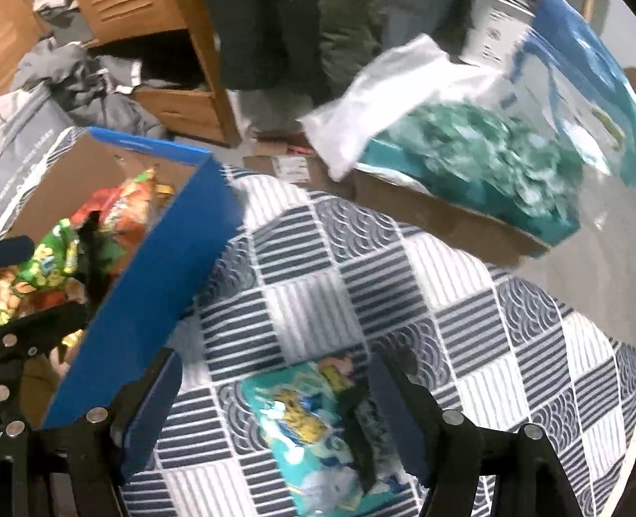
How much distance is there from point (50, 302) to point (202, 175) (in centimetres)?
20.7

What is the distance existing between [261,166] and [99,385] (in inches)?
22.66

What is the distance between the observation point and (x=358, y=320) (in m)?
0.284

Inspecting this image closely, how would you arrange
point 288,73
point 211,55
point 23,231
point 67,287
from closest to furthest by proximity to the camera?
point 67,287 < point 23,231 < point 288,73 < point 211,55

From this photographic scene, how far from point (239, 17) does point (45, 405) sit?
1.981 ft

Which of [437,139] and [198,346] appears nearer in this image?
[198,346]

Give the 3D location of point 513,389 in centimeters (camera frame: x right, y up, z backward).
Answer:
(20.9, -12.9, -25.0)

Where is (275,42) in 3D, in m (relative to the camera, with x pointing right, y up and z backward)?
(-0.056, 0.366, -0.421)

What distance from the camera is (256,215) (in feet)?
1.083

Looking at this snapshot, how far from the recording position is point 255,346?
266 millimetres

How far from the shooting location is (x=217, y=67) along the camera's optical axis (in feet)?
2.069

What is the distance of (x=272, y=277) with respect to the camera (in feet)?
0.954

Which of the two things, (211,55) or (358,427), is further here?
(211,55)

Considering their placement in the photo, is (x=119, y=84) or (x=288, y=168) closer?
(x=288, y=168)

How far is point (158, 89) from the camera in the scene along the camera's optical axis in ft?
2.425

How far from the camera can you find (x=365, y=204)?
20.47 inches

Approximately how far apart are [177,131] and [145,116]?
0.125 meters

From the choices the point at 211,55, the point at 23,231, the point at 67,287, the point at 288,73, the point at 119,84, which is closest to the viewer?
the point at 67,287

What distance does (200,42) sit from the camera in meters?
0.546

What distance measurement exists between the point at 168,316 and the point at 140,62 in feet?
3.099

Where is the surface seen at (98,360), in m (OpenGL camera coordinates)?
(-0.167, -0.078, -0.182)

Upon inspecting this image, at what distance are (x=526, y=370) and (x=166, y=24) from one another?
0.884 metres

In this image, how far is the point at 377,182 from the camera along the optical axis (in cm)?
44.2
